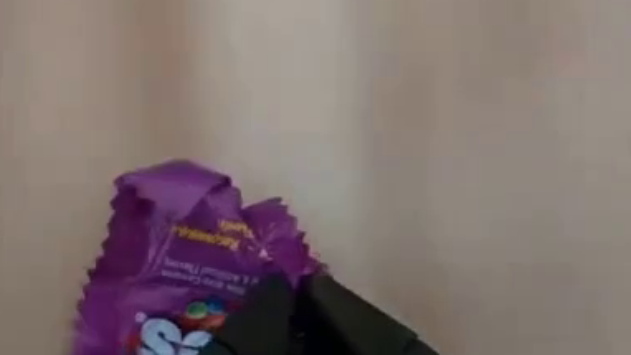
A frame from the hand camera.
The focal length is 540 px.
Depth-wise, of pixel (524, 12) and the single purple packet near (184, 289), the nearer is the single purple packet near (184, 289).
Pixel (493, 2) is at a depth of 14.1 centimetres.
From the look of it, pixel (40, 208) is 11.5 centimetres from the camera.
The distance from the camera to pixel (230, 349) is 6.8 centimetres.
Measured from the camera, pixel (453, 248) is 13.0 centimetres away.
The camera is separated from pixel (549, 35) by 14.2 centimetres.
From the lens, pixel (316, 91) is about 13.0 centimetres away.
